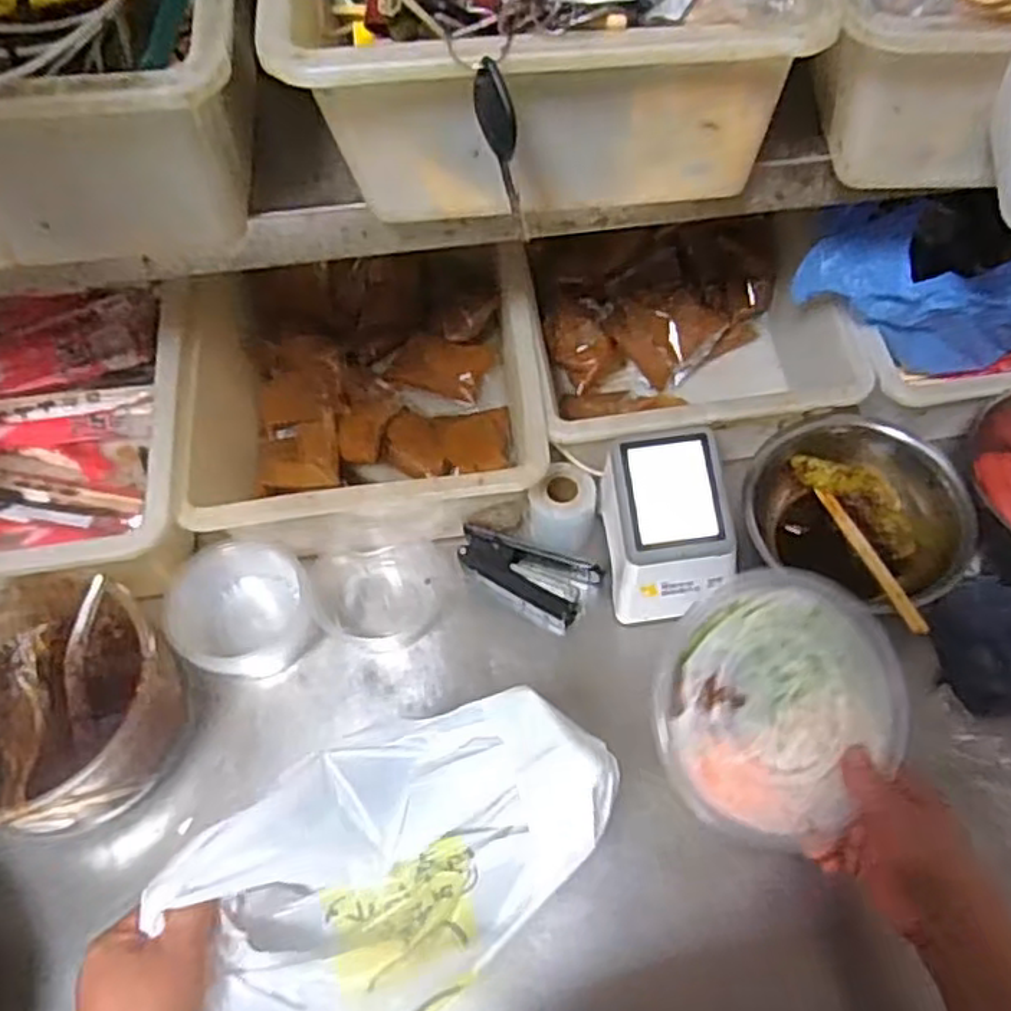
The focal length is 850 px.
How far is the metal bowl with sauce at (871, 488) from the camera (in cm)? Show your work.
Endpoints: (744, 516), (976, 516)
Actual size ≈ 19.8 cm
Apparent size = 976 - 744 = 232 px
Distance from the camera = focal length · actual size / apparent size = 850 · 19.8 / 232 = 72.5 cm
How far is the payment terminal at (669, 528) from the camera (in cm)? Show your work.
Endpoints: (672, 433), (671, 621)
Actual size ≈ 15.1 cm
Apparent size = √((672 - 671)² + (621 - 433)²) = 188 px
Distance from the camera = focal length · actual size / apparent size = 850 · 15.1 / 188 = 68.3 cm
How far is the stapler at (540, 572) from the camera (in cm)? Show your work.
Endpoints: (459, 546), (598, 590)
Actual size ≈ 12.0 cm
Apparent size = √((598 - 459)² + (590 - 546)²) = 146 px
Distance from the camera = focal length · actual size / apparent size = 850 · 12.0 / 146 = 69.9 cm
